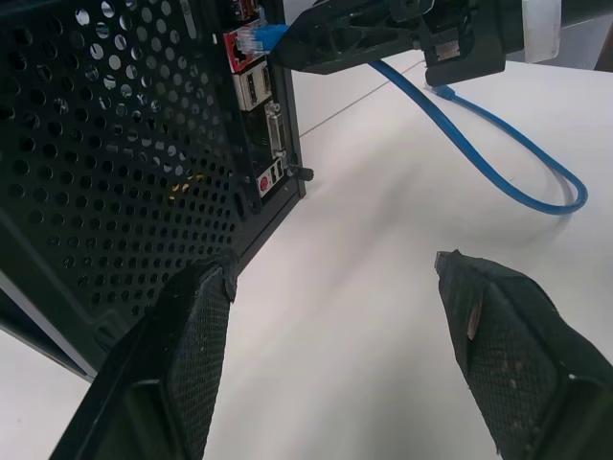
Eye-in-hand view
Guess how far the surface at (244,264) is from the lens. A rough figure will do. Tell me briefly.
About 248 mm from the camera.

Which is the far one, the surface at (151,174) or the surface at (478,36)? Tell me briefly.
the surface at (151,174)

distance camera the surface at (521,324)
A rough figure will do. Tell me briefly.
Around 64 mm.

Is the surface at (272,355) nearer to the point the photo was taken from than the surface at (366,224)?
Yes

What's the camera depth reading for the surface at (141,253)? A rough figure will do. Tell me briefly.
Looks like 173 mm.

